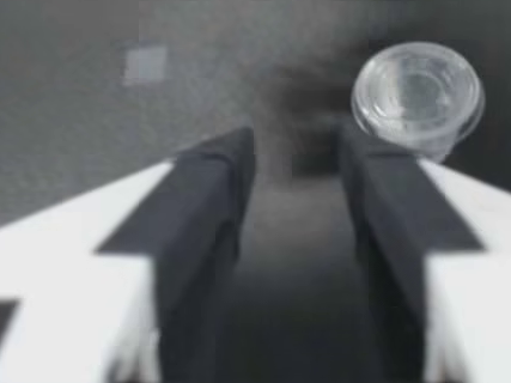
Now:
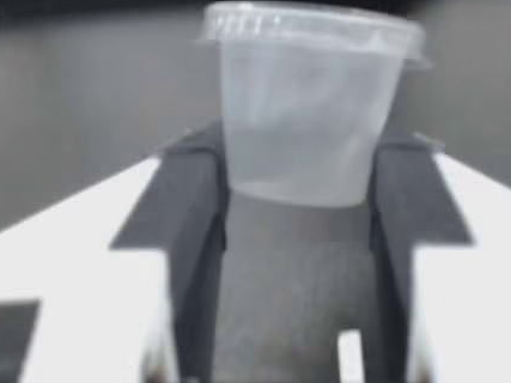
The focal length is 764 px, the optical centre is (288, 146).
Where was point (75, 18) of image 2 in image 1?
out of view
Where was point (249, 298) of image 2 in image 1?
[276, 30]
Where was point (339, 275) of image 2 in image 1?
[368, 0]
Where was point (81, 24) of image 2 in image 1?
out of view
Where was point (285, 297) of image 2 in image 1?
[313, 26]
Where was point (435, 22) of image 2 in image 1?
out of view
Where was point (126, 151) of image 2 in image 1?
out of view
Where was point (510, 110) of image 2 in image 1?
out of view
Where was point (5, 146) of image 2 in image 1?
out of view
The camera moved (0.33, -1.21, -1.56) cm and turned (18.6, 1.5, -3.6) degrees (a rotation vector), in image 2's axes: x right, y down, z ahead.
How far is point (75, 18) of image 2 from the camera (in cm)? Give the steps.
Same point in image 1: out of view, so can't triangulate
Estimated depth ≈ 60.8 cm
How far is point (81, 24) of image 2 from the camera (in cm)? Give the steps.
Same point in image 1: out of view, so can't triangulate
Estimated depth ≈ 59.8 cm
